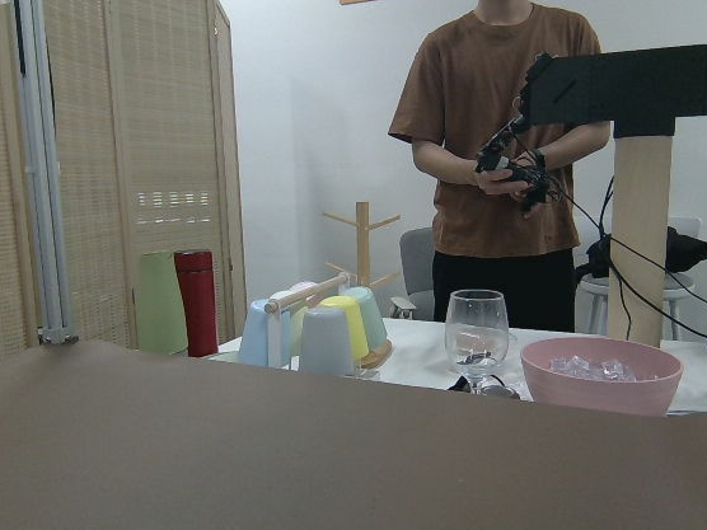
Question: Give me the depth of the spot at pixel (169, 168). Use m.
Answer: 1.810 metres

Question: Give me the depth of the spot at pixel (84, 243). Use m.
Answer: 1.508 metres

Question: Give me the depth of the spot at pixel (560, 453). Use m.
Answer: 0.489 metres

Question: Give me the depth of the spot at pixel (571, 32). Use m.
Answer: 1.377 metres

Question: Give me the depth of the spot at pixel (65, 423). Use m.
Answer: 0.575 metres

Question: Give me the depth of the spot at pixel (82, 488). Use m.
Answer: 0.454 metres

